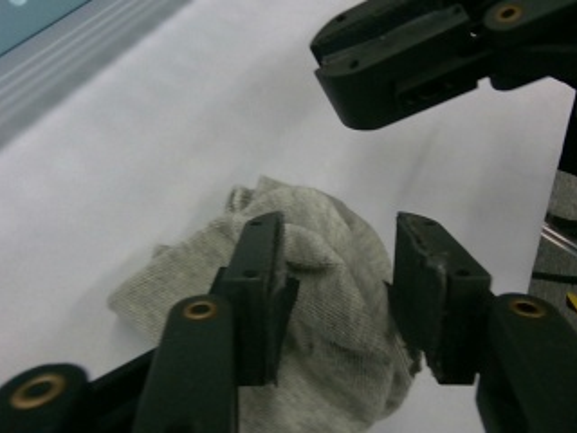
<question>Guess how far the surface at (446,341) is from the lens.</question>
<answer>Around 2.8 inches.</answer>
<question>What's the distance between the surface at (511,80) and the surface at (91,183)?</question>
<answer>Around 5.8 inches.</answer>
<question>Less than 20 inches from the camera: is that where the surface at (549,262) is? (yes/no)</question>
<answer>No.</answer>
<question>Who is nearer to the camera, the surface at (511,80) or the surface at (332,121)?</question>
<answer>The surface at (511,80).</answer>
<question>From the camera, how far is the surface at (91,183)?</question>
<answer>Around 6.1 inches.</answer>
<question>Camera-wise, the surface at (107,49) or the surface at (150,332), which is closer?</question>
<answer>The surface at (150,332).</answer>
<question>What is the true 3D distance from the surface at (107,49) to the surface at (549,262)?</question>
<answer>Around 48.8 inches.</answer>
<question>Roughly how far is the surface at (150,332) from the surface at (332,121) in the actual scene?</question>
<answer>Around 5.4 inches.</answer>
